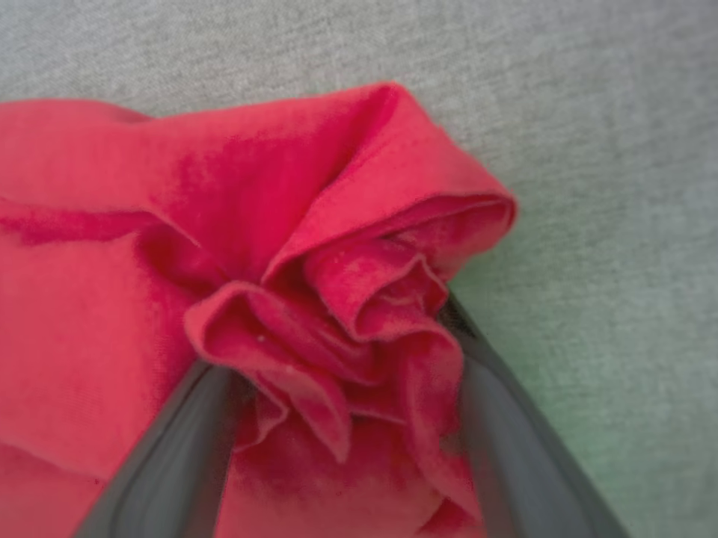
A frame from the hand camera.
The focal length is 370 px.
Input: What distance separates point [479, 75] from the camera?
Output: I'd estimate 0.085 m.
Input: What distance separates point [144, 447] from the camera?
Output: I'd estimate 0.060 m.
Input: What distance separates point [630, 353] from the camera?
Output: I'd estimate 0.088 m.
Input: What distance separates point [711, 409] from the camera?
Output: I'd estimate 0.087 m.
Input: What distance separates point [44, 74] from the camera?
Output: I'd estimate 0.101 m.
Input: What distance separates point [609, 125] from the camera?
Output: I'd estimate 0.083 m.
